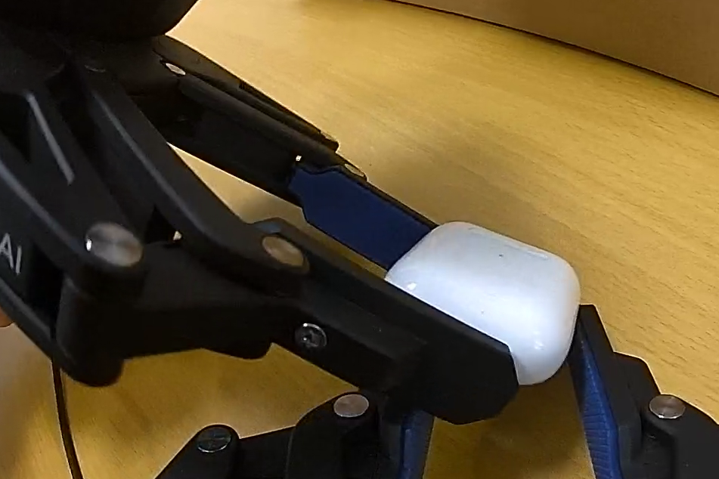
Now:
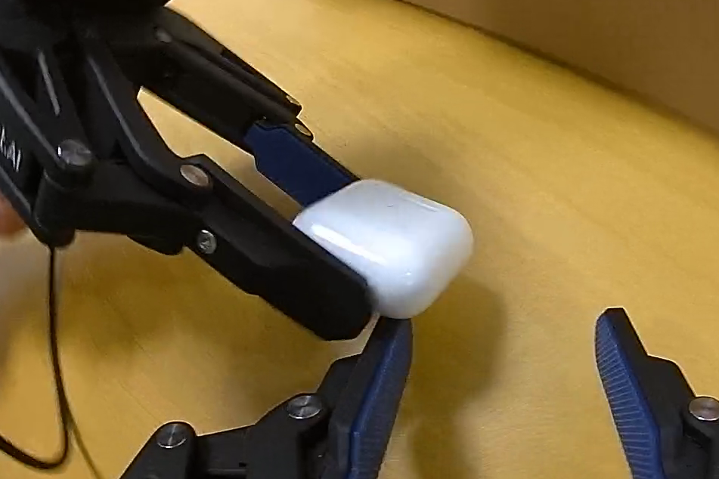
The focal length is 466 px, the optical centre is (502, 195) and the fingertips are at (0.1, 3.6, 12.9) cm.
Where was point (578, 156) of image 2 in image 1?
[631, 151]
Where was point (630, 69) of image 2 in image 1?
[664, 53]
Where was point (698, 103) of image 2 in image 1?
out of view
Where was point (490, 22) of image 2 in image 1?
[504, 15]
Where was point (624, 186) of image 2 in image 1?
[685, 179]
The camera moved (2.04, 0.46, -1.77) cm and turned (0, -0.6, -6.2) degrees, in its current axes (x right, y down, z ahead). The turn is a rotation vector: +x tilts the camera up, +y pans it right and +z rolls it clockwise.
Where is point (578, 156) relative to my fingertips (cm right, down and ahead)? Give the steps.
In image 1: (631, 151)
Lens distortion: small
Corrected for the turn = (631, 151) rotated by (0, 0.6, 6.2) degrees = (640, 165)
Parallax in x = 640 - 578 = 62 px
Pixels from centre = 640 - 502 = 138 px
Depth = (focal length · move right - pixels from centre · move ahead) / parallax = (466 · 2.04 - 138 · (-1.77)) / 62 = (950.64 - (-244.26)) / 62 = 1194.9 / 62 = 19.3 cm
Right of the camera = (x - centre x) · depth / focal length = (578 - 502) · 19.3 / 466 = 3.1 cm
Down from the camera = (y - centre y) · depth / focal length = (156 - 195) · 19.3 / 466 = -1.6 cm
Offset = (right, down, depth) - fingertips = (3.1, -1.6, 19.3) - (0.1, 3.6, 12.9) = (3.0, -5.2, 6.4) cm
Between the fingers? no
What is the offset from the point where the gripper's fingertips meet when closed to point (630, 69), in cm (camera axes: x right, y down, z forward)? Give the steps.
In image 1: (664, 53)
Lens distortion: too large to triangulate
Estimated depth ≈ 18.9 cm
Right of the camera ≈ 5.5 cm
Down from the camera ≈ -5.4 cm
Offset = (right, down, depth) - fingertips = (5.5, -5.4, 18.9) - (0.1, 3.6, 12.9) = (5.4, -9.0, 6.0) cm
Between the fingers? no
